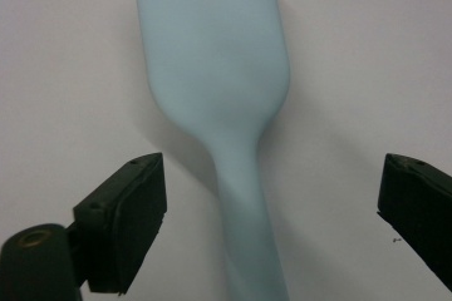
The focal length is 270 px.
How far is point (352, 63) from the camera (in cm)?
17.9
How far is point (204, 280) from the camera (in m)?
0.146
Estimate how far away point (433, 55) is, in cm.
18.5
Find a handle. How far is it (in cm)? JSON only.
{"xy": [255, 274], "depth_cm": 12.0}
